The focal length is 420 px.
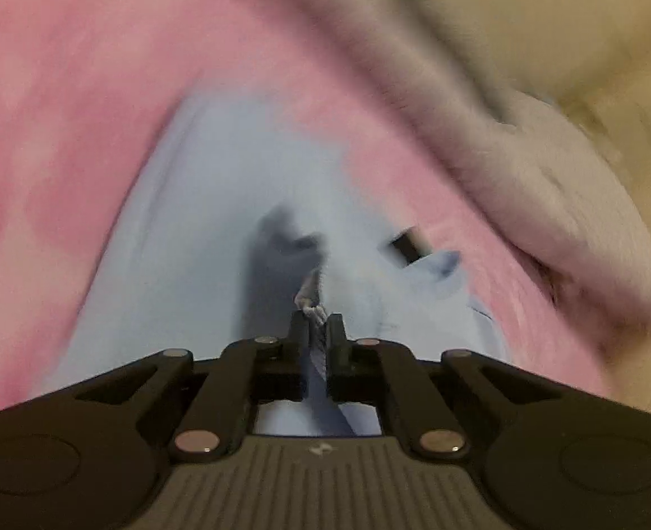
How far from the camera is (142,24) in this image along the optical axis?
0.24 metres

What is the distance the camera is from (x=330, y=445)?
6.5 cm

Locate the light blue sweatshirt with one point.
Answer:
(216, 222)

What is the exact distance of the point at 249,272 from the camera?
7.96 inches

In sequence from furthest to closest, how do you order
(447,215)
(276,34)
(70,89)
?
(447,215) → (276,34) → (70,89)

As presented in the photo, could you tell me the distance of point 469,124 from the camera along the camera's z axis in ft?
1.88

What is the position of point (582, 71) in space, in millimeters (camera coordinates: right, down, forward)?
(1363, -976, 1743)

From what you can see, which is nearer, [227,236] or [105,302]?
[105,302]

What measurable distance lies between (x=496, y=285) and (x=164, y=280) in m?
0.50

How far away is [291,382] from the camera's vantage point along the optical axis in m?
0.10

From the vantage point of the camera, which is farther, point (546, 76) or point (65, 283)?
point (546, 76)

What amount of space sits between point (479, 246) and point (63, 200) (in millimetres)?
536

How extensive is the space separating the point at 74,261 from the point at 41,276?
0.68 inches

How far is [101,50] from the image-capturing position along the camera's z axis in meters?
0.20

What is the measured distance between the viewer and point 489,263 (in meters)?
0.58

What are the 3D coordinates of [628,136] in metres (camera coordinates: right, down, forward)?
(1.386, -0.547, 1.493)

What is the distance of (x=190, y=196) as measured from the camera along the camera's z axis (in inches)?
8.03

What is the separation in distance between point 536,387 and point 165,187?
185 mm
